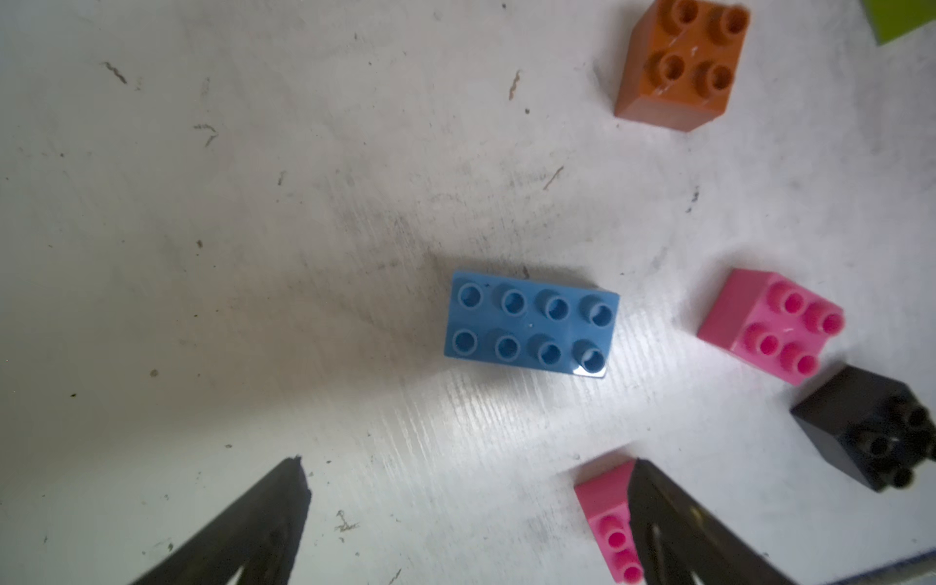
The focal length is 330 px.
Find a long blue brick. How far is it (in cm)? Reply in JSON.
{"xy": [532, 324], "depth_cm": 12.4}
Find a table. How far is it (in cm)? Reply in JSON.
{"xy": [254, 203], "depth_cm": 13.8}
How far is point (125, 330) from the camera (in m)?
0.146
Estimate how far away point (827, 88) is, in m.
0.128
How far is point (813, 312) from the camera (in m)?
0.120
